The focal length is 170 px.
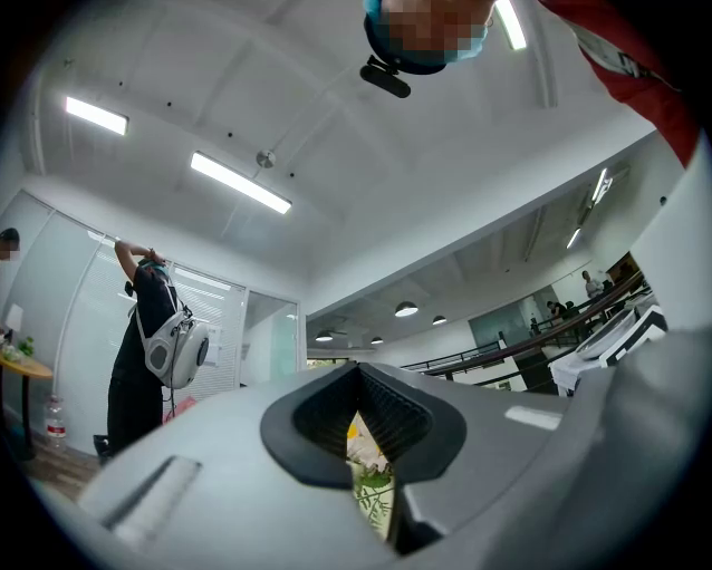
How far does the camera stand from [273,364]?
242.9 cm

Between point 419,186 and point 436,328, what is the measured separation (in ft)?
19.388

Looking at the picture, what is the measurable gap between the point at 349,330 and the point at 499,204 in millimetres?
5969

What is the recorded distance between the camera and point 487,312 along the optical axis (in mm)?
5560

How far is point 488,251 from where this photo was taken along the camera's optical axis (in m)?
4.567

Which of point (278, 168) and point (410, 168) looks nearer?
point (278, 168)

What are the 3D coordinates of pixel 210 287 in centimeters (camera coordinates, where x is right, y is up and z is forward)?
(-203.4, -3.9, 192.5)

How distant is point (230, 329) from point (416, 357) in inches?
268.94

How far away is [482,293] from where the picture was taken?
5675 mm

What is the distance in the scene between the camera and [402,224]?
219.6 centimetres

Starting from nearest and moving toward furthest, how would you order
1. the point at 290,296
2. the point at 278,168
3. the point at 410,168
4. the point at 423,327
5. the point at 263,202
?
the point at 263,202 → the point at 278,168 → the point at 410,168 → the point at 290,296 → the point at 423,327

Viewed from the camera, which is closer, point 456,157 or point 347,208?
point 456,157

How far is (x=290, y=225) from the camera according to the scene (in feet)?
9.731

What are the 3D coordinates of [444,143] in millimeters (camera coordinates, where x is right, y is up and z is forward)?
(1415, 2258, 2007)

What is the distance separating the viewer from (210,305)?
6.034ft

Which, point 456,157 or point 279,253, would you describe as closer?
point 456,157

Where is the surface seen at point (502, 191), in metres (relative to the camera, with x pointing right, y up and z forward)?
(1.640, 1.042, 1.369)

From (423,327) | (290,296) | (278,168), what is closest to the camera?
(278,168)

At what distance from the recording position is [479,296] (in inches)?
225.76

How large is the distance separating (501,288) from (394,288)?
426.5 centimetres

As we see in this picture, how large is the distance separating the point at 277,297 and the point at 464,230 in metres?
2.865

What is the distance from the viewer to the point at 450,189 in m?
1.830

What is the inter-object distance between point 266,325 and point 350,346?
4.425 meters
